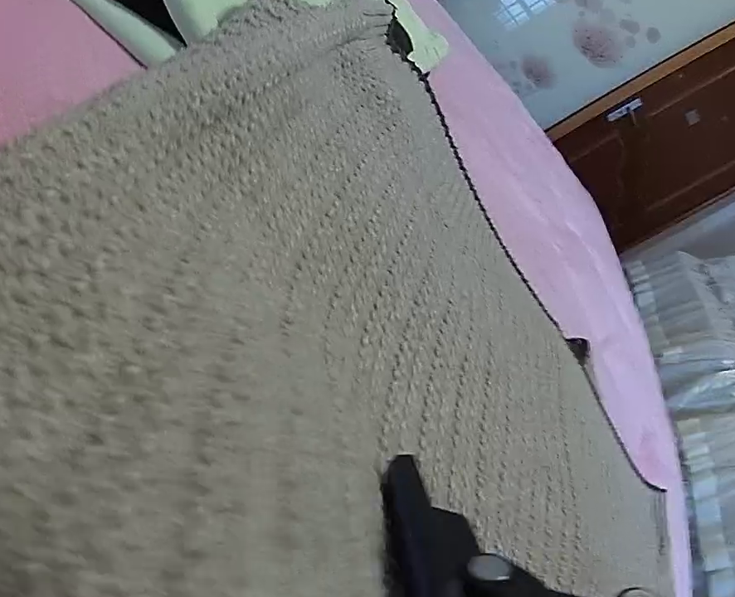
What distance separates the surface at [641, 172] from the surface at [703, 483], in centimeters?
206.6 cm
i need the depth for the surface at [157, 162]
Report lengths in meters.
0.119 m
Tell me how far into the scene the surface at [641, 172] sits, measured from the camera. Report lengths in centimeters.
261.5 cm
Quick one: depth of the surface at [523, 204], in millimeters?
539 mm
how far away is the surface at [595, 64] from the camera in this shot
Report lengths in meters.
1.790 m
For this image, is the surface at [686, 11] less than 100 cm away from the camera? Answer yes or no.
no
